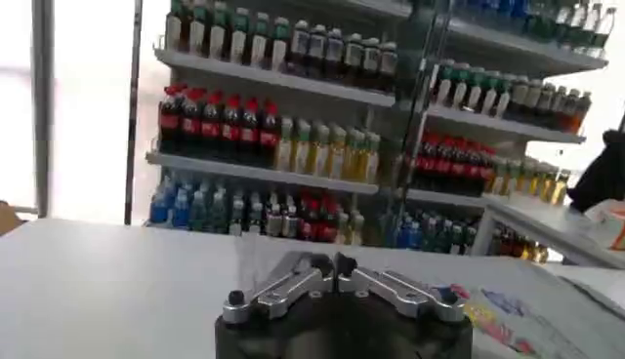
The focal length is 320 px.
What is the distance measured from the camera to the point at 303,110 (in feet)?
5.135

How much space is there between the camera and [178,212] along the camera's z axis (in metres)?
1.194

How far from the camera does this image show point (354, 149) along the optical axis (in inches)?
51.06

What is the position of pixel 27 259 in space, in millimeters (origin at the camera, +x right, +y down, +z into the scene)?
(-312, 82, 349)

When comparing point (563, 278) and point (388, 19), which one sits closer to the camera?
point (563, 278)

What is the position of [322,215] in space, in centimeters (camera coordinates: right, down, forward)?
(3.8, 13.0, 132.8)

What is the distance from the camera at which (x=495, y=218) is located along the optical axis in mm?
1220

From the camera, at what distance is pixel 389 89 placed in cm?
131.1

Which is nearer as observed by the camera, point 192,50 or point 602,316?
point 602,316

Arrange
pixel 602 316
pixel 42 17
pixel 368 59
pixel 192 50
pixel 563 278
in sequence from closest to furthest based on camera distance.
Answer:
pixel 602 316 → pixel 563 278 → pixel 192 50 → pixel 368 59 → pixel 42 17

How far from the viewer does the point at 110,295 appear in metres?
0.319

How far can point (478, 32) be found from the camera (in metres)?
1.310

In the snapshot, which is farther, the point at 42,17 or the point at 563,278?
the point at 42,17

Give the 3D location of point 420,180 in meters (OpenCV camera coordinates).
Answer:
(0.464, -0.011, 1.401)

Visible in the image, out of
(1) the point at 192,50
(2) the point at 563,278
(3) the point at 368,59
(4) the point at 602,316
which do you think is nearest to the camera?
(4) the point at 602,316

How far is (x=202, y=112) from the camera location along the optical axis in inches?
45.80

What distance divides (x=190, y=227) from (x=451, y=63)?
1.236 metres

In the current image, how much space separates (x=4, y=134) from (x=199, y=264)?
1901mm

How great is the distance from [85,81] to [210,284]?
1.728 metres

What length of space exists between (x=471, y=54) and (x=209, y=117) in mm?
1283

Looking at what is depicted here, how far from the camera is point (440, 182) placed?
1423mm

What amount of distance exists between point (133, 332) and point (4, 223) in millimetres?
1814

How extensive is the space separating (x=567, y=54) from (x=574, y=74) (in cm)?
71.4
